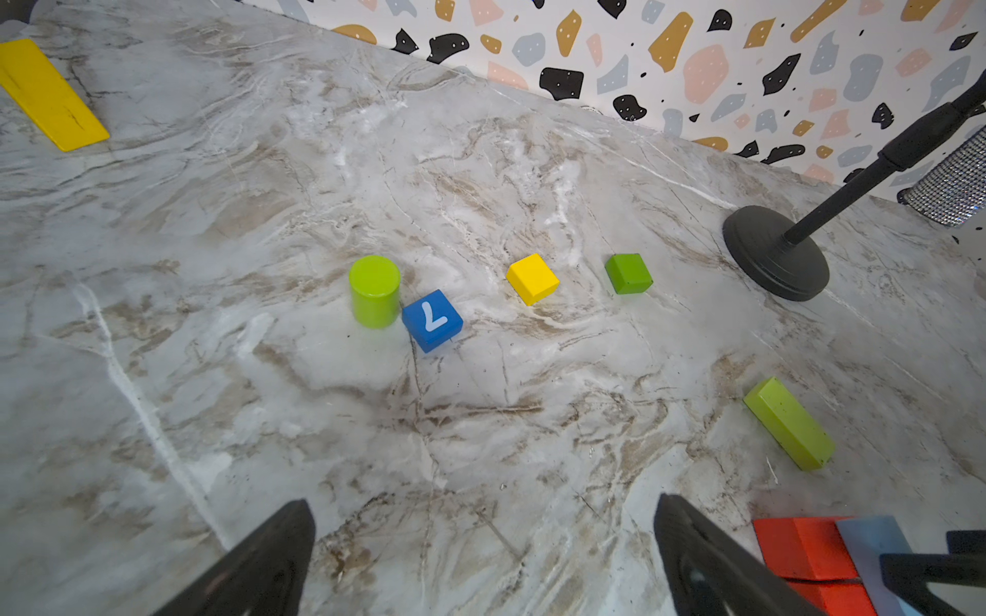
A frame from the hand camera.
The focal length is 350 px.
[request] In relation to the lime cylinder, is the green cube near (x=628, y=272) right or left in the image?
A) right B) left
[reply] A) right
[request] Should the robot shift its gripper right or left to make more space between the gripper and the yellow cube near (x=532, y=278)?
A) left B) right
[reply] A) left
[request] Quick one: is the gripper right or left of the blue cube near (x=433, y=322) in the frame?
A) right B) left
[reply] A) right
